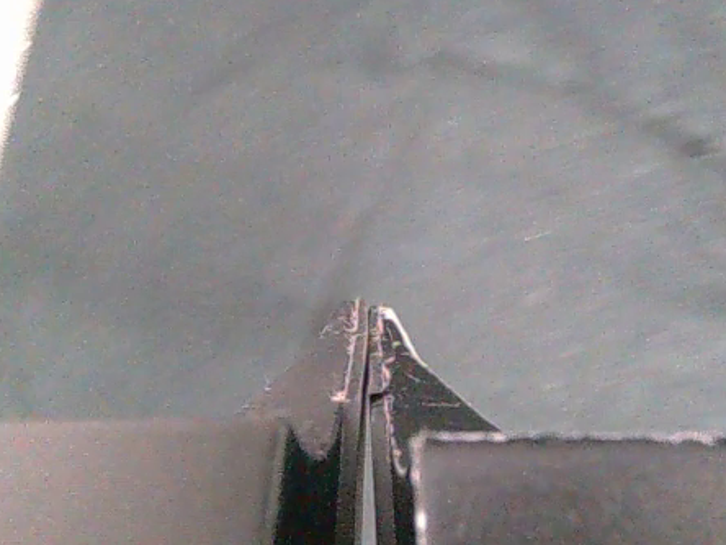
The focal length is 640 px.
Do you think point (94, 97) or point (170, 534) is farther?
point (94, 97)

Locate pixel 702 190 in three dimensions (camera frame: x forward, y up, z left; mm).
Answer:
(197, 26, -108)

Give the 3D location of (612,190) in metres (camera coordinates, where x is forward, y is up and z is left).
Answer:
(0.200, 0.026, -0.080)

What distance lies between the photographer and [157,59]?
0.198 meters

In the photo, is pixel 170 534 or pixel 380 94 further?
pixel 380 94

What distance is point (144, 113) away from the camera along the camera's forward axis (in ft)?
0.670

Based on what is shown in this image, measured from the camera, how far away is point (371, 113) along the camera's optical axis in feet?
0.649

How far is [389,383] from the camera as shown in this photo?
0.098 meters

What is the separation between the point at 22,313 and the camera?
23.4 cm

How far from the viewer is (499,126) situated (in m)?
0.196

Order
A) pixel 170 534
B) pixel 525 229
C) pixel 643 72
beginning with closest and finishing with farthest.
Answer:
1. pixel 170 534
2. pixel 643 72
3. pixel 525 229

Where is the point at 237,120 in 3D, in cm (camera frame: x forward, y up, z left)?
(20.2, 4.9, 4.0)

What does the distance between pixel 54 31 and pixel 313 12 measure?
82 millimetres

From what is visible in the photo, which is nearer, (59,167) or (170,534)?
(170,534)

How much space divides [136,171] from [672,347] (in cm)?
19.1

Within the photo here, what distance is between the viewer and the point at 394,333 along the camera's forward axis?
0.127 meters

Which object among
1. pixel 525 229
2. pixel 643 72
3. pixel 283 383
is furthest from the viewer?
pixel 525 229

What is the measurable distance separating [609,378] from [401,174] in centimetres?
10.3

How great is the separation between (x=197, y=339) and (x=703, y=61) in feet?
0.622

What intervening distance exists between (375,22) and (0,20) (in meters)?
0.118

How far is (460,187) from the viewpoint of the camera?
20.4cm

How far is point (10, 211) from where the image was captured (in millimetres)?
220

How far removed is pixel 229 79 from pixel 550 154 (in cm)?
10.3
